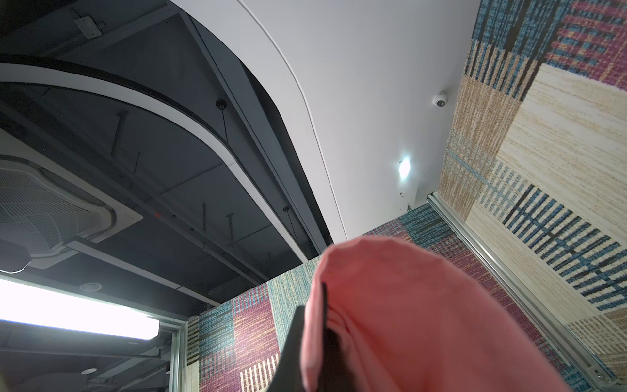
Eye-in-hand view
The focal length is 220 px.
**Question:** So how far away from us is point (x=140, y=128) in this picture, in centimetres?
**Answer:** ~215.4 cm.

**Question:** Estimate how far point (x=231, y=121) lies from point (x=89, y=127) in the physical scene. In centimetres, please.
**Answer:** ~121.7 cm.

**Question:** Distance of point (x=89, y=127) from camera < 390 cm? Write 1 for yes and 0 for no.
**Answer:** 1

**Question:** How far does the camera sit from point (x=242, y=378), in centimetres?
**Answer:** ~67.1 cm.

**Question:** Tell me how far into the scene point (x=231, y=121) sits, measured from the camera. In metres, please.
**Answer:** ~2.402 m.

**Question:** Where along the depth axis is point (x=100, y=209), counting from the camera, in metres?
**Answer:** ~1.726 m.

